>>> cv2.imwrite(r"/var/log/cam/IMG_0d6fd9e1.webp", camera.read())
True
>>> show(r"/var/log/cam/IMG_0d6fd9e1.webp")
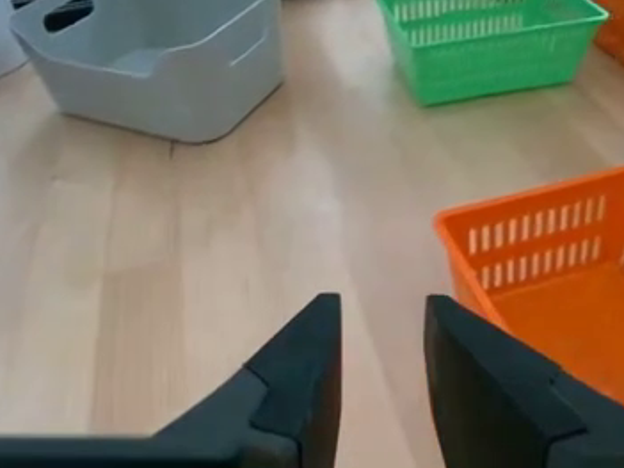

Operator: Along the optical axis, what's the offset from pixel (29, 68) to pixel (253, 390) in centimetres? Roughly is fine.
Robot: -51 cm
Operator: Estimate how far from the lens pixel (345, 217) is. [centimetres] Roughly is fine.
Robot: 36 cm
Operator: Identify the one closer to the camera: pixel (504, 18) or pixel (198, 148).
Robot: pixel (198, 148)
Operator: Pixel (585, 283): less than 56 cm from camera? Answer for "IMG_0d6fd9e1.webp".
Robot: yes
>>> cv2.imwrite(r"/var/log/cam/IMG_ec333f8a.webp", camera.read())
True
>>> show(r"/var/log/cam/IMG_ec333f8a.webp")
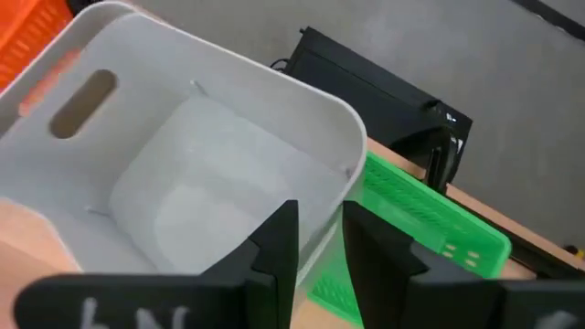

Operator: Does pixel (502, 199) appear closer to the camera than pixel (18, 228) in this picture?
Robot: no
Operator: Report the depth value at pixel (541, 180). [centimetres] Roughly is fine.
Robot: 121 cm
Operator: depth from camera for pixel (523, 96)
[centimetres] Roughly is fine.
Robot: 123 cm
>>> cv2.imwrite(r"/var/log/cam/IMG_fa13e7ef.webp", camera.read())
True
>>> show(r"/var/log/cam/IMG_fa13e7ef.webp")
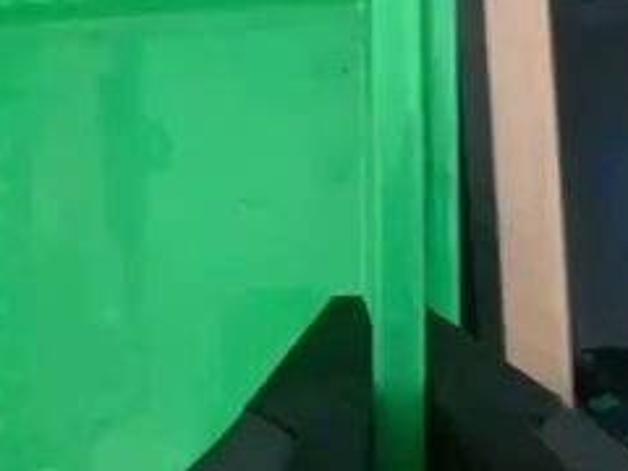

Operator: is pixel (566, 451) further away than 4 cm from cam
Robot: yes
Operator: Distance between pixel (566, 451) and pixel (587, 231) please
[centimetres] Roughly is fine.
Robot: 51 cm
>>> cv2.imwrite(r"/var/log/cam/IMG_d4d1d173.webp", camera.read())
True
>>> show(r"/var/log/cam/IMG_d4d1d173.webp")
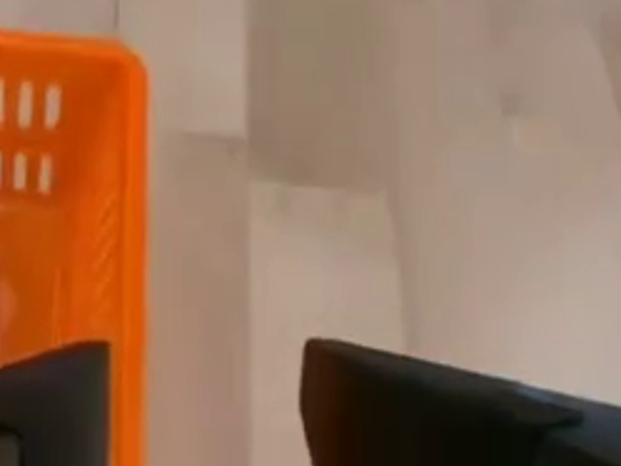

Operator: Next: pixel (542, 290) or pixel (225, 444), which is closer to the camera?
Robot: pixel (225, 444)
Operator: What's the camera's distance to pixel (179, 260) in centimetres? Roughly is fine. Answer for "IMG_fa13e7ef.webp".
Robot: 16 cm
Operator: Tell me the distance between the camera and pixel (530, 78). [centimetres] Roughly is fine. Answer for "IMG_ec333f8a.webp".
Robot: 125 cm
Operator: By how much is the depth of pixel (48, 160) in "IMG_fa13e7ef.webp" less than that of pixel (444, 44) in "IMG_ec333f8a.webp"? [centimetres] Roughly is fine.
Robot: 105 cm
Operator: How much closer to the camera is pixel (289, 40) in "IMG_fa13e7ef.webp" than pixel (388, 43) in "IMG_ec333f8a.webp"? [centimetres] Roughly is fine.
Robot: 102 cm
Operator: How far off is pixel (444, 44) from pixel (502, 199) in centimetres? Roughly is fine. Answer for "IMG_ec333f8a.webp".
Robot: 68 cm
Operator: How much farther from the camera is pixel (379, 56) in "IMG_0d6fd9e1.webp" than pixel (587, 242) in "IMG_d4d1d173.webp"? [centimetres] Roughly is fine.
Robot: 20 cm
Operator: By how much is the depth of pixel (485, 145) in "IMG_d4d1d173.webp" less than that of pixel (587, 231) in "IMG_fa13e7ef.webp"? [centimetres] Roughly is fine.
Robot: 22 cm
